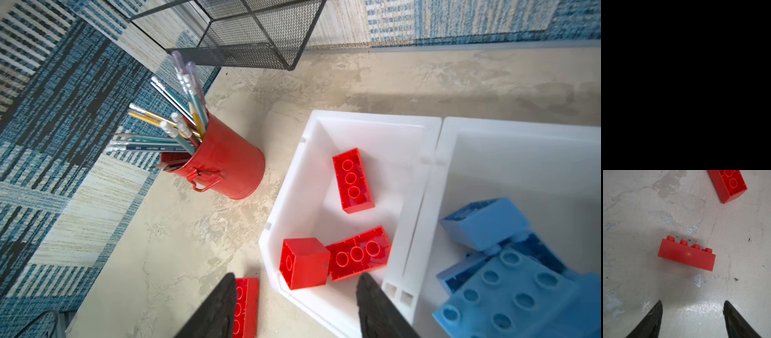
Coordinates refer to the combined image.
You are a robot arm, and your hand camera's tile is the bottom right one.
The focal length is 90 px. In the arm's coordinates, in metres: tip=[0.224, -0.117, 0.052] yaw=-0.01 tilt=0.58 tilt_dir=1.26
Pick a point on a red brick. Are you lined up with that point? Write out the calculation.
Red brick: pixel (686, 254)
Spot straight below the gripper: (686, 292)
Offset right in the image ≈ -0.004 m
Offset up in the image ≈ 0.048 m
Image right, in the arm's axes = (cos(yaw), sin(yaw)) = (cos(-0.01), sin(-0.01)) = (1.000, -0.010)
Image up, in the arm's axes = (-sin(yaw), cos(yaw)) = (0.010, 1.000)
Move = offset right × image right + offset up × image up = -0.004 × (1.000, -0.010) + 0.048 × (0.010, 1.000) = (-0.004, 0.048) m
Goal = tip + move = (0.224, -0.117) + (-0.004, 0.048) = (0.220, -0.069) m
Distance to move = √((-0.004)² + 0.048²) = 0.048 m
Lined up (within 0.02 m)? 0.048 ≥ 0.02, so no
